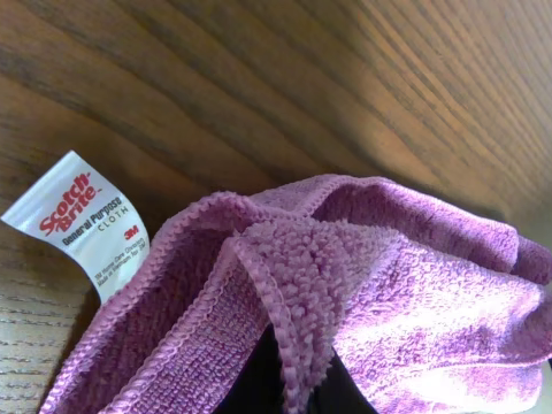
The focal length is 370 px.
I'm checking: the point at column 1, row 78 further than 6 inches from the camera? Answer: no
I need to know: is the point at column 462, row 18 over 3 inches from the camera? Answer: yes
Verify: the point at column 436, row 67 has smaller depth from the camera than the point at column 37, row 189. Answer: no
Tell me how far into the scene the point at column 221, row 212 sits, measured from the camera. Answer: Maybe 4.0 inches.
